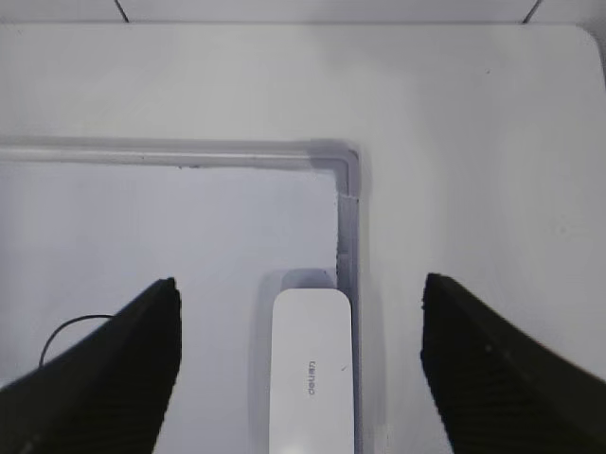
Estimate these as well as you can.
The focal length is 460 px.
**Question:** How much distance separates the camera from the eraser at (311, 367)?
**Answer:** 15.1 inches

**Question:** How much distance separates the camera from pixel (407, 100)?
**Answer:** 17.8 inches

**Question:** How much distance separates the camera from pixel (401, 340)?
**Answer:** 15.5 inches

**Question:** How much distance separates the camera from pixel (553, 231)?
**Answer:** 16.4 inches

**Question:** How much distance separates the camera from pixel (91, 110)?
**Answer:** 17.8 inches

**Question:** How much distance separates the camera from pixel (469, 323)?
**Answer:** 3.7 inches

